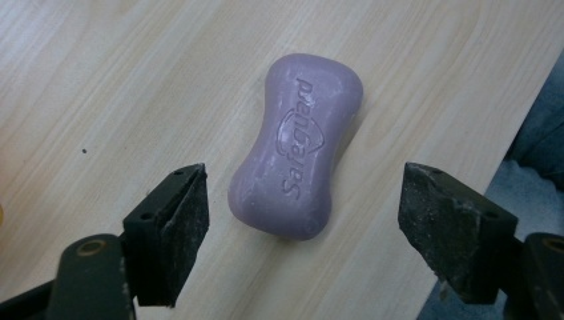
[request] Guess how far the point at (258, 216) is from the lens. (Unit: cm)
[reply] ~13.3 centimetres
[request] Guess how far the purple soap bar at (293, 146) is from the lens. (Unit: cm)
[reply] ~13.5 centimetres
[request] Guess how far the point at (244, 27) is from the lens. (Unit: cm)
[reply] ~18.1 centimetres
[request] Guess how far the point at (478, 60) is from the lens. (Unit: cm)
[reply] ~17.3 centimetres
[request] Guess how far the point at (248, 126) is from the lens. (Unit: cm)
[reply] ~17.0 centimetres
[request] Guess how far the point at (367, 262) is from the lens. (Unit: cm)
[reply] ~15.4 centimetres
